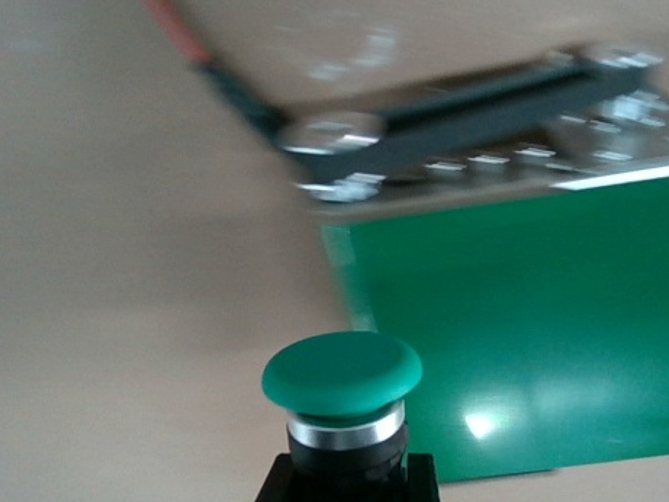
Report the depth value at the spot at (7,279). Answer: About 0.292 m.
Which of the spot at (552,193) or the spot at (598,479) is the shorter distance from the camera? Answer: The spot at (552,193).
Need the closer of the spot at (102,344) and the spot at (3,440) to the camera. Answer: The spot at (102,344).
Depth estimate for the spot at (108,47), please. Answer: About 0.226 m.
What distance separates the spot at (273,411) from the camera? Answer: About 0.339 m.
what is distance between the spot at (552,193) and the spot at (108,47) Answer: About 0.174 m.
